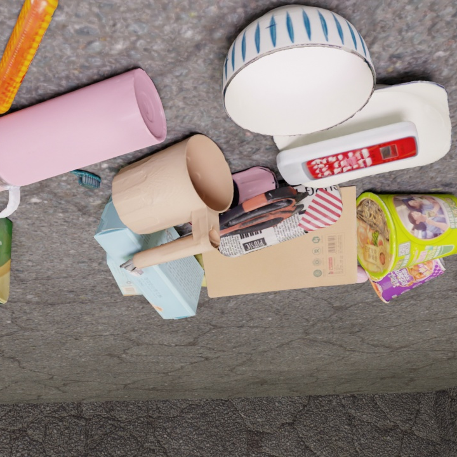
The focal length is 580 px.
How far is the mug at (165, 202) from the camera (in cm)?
61.3
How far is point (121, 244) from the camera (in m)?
0.703
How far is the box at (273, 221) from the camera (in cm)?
70.2
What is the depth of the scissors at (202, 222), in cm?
65.8
